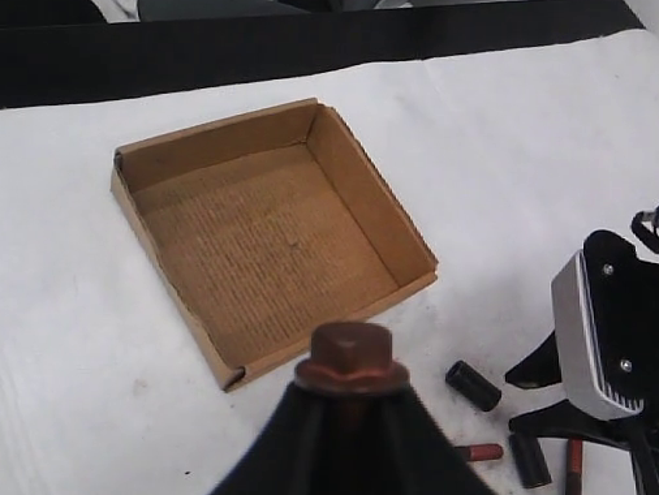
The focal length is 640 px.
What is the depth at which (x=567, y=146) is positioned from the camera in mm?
604

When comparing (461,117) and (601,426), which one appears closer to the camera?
(601,426)

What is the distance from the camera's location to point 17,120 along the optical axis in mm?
407

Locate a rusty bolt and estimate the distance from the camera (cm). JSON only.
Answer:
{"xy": [354, 348], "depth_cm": 10.7}

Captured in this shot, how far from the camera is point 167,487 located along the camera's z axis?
335 millimetres

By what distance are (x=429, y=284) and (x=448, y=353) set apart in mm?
56

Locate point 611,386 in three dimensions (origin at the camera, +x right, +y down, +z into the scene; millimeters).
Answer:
(113, 55, 257)

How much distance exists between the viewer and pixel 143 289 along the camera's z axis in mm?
382

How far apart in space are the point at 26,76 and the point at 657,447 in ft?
1.398

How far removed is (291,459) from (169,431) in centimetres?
28.3

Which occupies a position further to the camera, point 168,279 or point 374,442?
point 168,279

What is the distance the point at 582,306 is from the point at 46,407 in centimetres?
26.4

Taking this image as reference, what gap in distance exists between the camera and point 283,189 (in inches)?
17.88

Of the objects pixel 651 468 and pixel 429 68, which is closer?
pixel 651 468

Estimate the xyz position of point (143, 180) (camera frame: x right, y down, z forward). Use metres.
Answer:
(-0.116, -0.042, 0.405)

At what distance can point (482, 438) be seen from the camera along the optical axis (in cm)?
41.8

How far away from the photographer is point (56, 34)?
45.0 centimetres

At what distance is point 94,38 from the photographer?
0.461m
